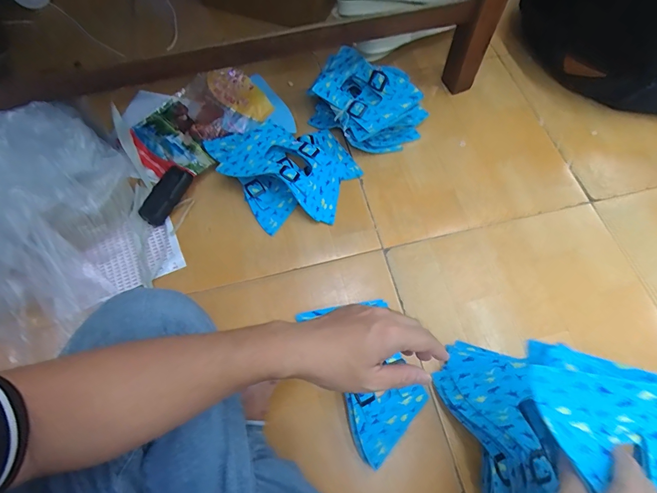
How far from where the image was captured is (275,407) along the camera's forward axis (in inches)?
20.15

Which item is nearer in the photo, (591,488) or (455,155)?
(591,488)

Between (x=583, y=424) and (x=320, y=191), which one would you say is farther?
(x=320, y=191)

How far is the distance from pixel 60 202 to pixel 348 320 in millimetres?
509

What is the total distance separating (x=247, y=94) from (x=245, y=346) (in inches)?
22.30

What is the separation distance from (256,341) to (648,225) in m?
0.725

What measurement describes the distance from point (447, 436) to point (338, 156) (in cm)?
49.8

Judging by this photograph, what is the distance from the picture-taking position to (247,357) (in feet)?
0.935

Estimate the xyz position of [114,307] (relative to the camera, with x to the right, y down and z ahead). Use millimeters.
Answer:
(-204, 58, 347)

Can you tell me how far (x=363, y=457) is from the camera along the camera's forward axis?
480 mm

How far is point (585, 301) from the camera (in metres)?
0.588

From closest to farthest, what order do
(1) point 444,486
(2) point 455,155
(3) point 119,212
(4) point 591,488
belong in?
(4) point 591,488
(1) point 444,486
(3) point 119,212
(2) point 455,155

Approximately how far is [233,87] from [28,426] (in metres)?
0.631

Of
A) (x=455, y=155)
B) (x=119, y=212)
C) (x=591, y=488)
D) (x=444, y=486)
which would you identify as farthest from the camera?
(x=455, y=155)

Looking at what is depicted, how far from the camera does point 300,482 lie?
1.443 ft

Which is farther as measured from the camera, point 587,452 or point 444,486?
point 444,486

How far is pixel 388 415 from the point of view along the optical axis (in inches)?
20.13

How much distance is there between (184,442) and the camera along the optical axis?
343 millimetres

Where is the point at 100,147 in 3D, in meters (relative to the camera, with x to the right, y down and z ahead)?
(-0.371, -0.162, 0.595)

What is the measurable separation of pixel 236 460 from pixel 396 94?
1.965 ft

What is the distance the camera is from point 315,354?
0.946 ft

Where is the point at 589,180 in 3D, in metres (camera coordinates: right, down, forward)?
(0.492, -0.125, 0.688)

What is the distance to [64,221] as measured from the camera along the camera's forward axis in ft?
1.891
